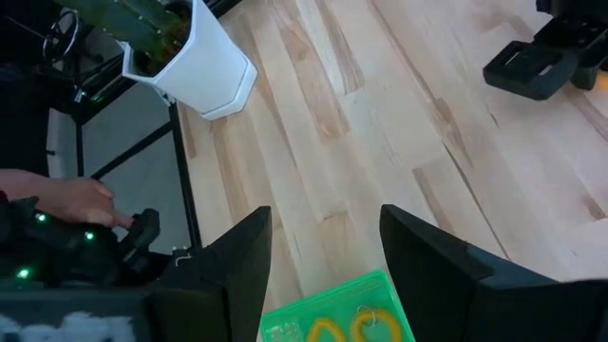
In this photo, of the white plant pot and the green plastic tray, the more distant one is the white plant pot.
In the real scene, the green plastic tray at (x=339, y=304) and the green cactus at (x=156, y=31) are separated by 0.392 metres, point to point.
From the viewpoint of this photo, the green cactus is 0.376 metres away.
